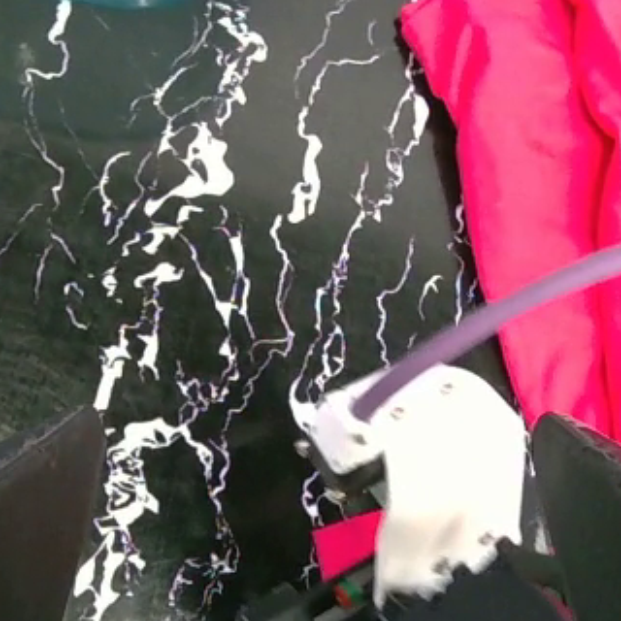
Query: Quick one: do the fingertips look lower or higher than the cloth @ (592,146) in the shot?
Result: lower
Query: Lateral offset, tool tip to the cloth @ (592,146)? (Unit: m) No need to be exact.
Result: 0.16m right
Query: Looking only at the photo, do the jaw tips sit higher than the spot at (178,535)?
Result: yes
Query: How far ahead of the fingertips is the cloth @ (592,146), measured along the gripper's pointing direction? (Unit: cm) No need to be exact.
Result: 30cm
